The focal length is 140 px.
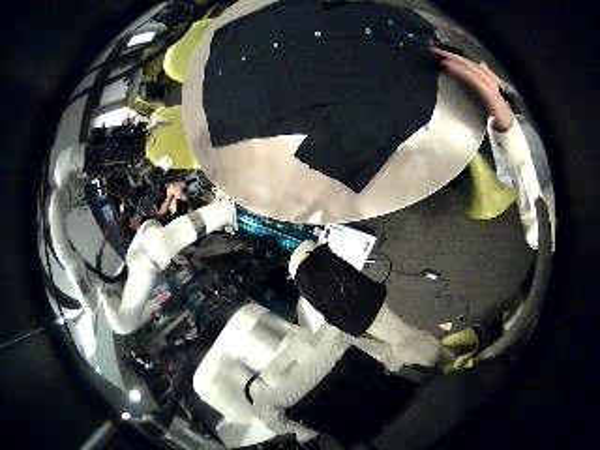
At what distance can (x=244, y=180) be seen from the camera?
352mm

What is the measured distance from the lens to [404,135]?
16.1 cm

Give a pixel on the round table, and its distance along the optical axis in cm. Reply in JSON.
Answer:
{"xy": [282, 184], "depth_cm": 30.6}

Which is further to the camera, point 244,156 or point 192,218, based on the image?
point 192,218

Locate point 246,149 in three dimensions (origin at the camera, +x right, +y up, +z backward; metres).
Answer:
(-0.117, 0.174, -0.308)

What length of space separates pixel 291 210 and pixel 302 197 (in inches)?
1.77

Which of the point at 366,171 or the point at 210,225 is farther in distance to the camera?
the point at 210,225

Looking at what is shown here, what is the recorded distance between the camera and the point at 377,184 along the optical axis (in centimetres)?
21.8

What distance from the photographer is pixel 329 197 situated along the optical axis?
270 mm

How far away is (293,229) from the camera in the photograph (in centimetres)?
44.1

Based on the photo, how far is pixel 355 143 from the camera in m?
0.202

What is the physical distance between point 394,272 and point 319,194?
119.1cm

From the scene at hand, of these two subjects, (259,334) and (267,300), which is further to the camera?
(267,300)

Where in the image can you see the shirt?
(319,85)

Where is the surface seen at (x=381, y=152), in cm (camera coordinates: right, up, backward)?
(13.6, 10.8, -18.8)

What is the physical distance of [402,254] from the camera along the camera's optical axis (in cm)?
92.4

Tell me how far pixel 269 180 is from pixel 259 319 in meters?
0.276

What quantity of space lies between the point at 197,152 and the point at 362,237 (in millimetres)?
581

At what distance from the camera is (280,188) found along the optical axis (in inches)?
12.31
